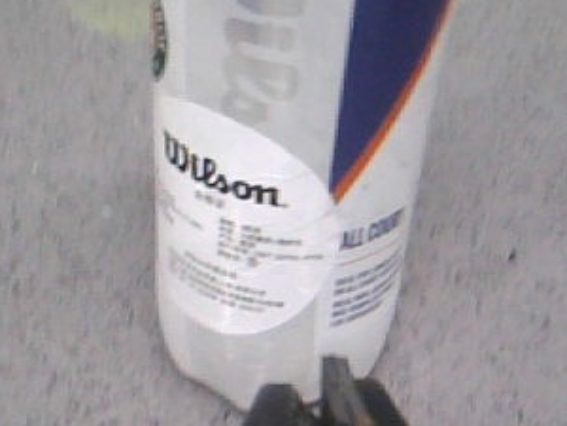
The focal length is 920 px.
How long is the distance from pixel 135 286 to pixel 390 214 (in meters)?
0.12

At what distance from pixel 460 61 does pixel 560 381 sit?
20.4 cm

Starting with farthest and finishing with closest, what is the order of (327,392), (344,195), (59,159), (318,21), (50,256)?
(59,159) > (50,256) > (344,195) > (318,21) > (327,392)

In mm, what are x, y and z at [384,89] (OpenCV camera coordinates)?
(23, -28, 208)

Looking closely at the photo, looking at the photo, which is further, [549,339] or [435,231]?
[435,231]

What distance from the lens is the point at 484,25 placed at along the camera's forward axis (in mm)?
483

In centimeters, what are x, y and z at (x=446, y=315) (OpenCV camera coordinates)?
(5.6, 3.5, 31.6)

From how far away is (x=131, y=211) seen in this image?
35.9cm

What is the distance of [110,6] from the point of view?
0.49 m

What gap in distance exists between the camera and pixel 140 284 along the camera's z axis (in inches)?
12.88

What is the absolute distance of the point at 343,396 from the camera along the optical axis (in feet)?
0.37

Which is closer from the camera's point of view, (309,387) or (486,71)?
(309,387)

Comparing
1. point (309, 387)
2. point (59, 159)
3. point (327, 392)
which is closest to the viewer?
point (327, 392)

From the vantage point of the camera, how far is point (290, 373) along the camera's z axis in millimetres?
264

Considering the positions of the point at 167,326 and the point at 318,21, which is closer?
the point at 318,21

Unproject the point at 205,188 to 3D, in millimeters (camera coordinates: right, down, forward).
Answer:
(-19, -6, 226)

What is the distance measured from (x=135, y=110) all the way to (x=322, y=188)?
210 mm

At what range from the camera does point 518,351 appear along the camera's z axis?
0.996 feet

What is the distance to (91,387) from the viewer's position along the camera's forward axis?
0.954 ft

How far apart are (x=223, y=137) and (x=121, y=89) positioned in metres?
0.22

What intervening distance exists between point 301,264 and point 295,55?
0.198 feet

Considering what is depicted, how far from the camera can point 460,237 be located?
34.9 centimetres

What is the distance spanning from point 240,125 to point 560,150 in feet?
0.74
